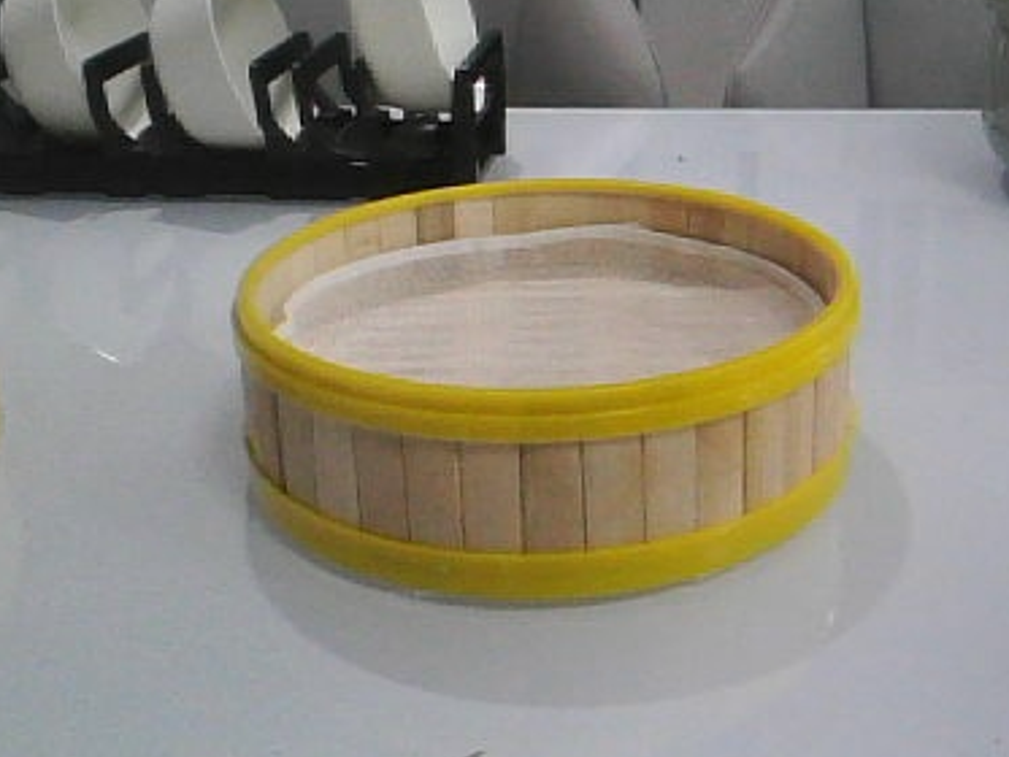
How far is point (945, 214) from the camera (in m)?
0.759
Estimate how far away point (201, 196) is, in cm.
76.3
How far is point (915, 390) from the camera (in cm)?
54.3
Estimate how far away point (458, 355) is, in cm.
50.2
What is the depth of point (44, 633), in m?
0.394
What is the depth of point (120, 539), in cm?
44.4
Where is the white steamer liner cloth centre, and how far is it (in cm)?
(501, 309), 54.3 cm
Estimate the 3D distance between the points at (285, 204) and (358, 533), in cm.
39.6
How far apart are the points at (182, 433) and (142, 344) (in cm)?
9.6
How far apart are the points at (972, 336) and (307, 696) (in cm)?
34.4
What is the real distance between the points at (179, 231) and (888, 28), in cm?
60.8
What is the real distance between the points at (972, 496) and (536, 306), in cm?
19.2
